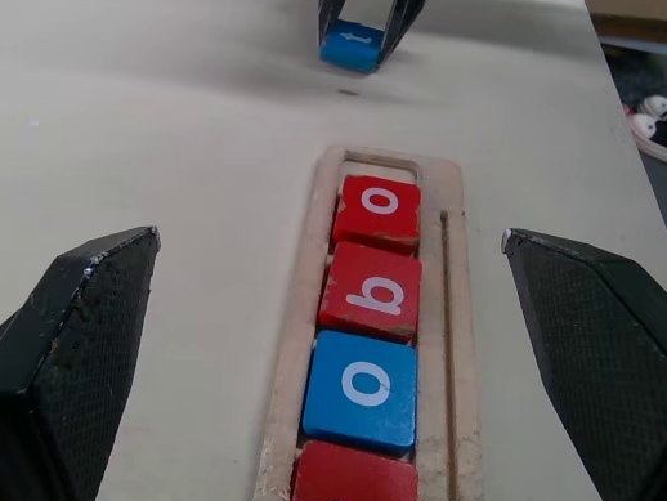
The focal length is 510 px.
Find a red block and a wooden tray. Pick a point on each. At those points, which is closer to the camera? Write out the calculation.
Red block: pixel (353, 487), depth: about 12.7 cm
Wooden tray: pixel (299, 325), depth: about 16.4 cm
Depths: 12.7 < 16.4
Closer to the camera: red block
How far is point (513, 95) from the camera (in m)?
0.270
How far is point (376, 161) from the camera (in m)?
0.221
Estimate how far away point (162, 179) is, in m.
0.209
